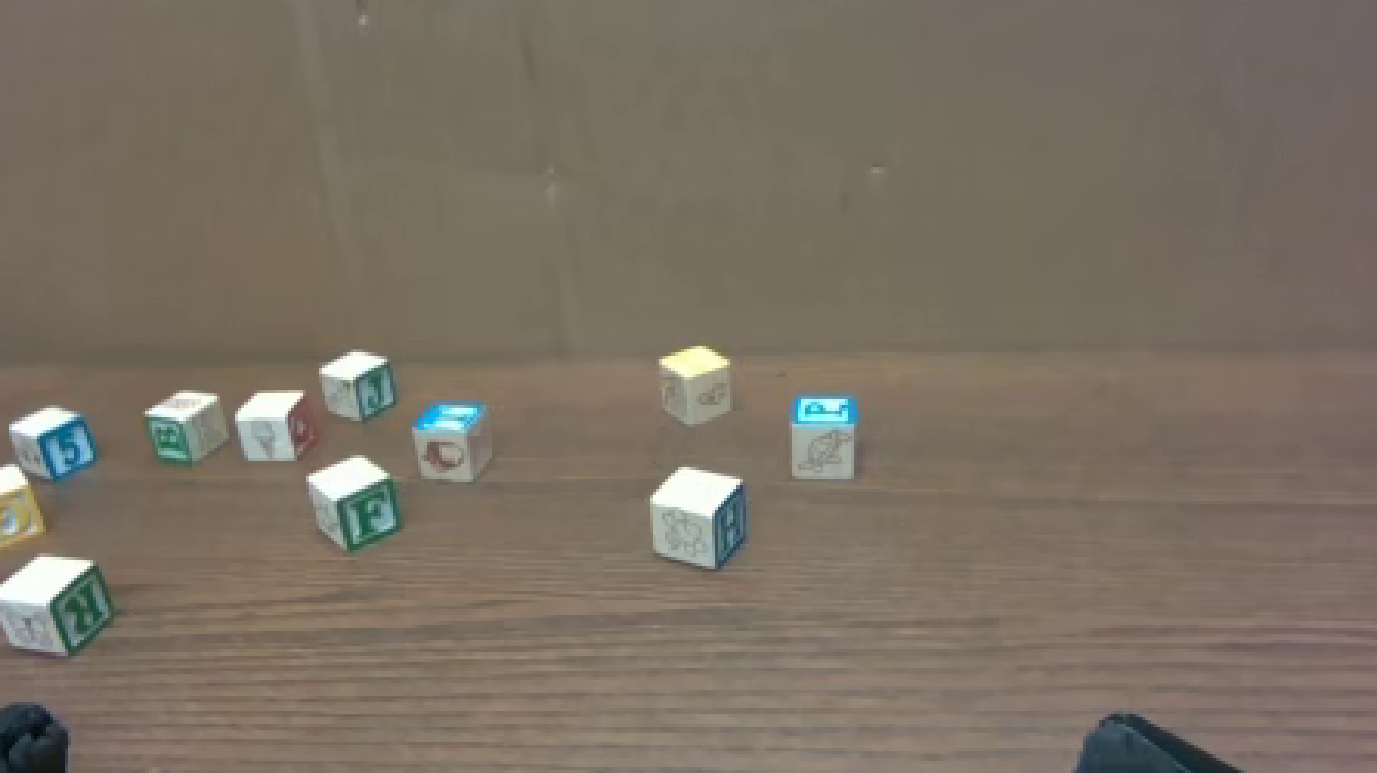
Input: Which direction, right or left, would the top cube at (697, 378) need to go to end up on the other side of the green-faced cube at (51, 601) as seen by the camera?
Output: Left.
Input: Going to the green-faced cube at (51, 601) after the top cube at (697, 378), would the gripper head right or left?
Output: Left.
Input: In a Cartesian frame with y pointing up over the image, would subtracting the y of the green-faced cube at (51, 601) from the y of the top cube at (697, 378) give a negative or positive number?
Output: Positive.
